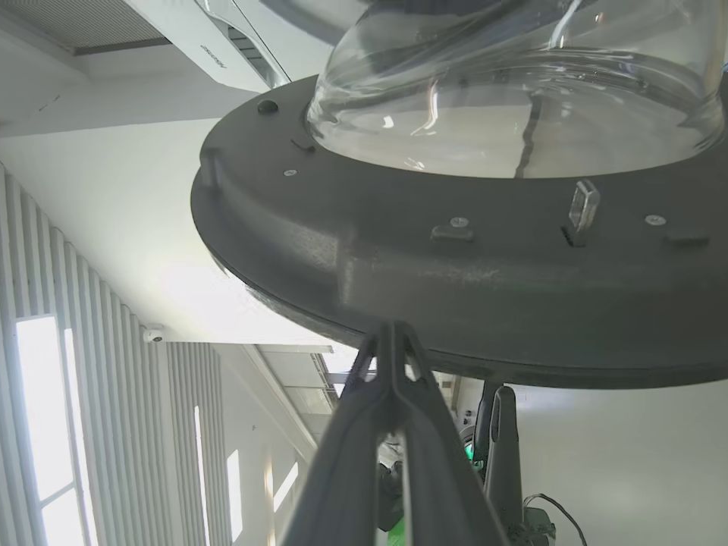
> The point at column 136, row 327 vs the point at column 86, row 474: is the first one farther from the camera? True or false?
true
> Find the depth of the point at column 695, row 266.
I'd estimate 0.12 m.
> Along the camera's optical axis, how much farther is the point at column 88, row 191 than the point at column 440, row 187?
1.72 m more distance.
